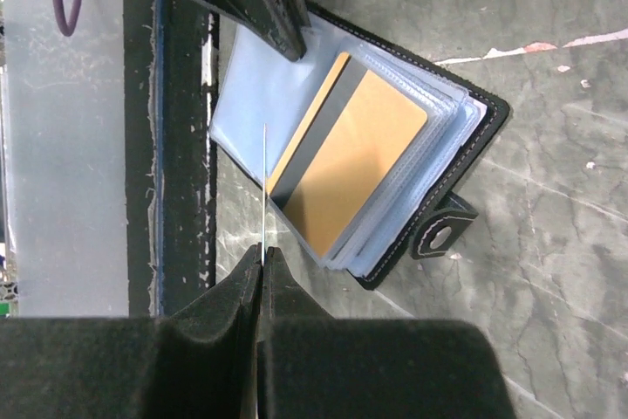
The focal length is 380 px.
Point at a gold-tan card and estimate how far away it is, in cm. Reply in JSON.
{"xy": [363, 122], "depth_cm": 16.9}
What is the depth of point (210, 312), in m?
0.081
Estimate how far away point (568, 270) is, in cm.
13.9
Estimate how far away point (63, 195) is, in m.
0.454
